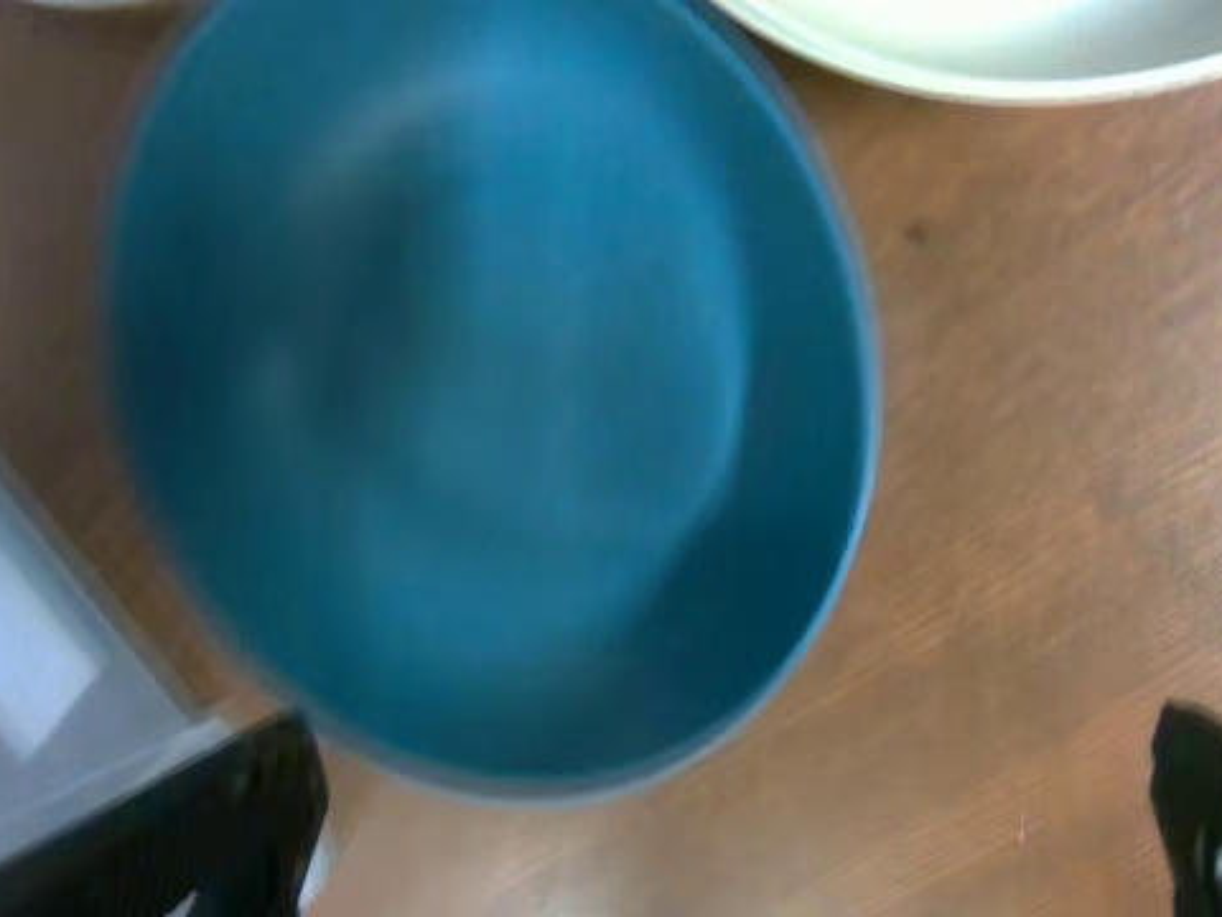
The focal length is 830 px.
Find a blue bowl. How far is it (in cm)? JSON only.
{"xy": [490, 327], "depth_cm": 22.9}
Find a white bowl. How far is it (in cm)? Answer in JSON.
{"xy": [1011, 52], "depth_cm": 18.0}
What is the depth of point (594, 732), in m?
0.23
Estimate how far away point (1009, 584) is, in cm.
20.7
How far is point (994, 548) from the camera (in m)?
0.21
